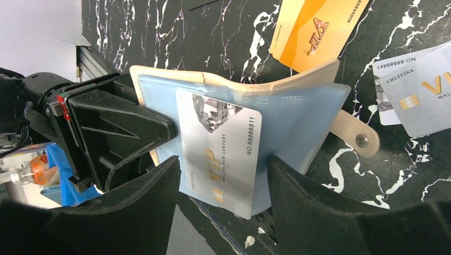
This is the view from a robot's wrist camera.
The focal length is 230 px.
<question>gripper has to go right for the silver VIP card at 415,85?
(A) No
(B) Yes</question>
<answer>(B) Yes</answer>
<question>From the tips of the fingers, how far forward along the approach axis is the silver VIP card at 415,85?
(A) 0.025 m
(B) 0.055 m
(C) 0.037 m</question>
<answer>(B) 0.055 m</answer>
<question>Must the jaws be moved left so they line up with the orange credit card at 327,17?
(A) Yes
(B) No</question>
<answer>(B) No</answer>
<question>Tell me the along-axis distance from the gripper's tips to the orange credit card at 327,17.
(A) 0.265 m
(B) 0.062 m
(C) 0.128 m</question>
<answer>(C) 0.128 m</answer>
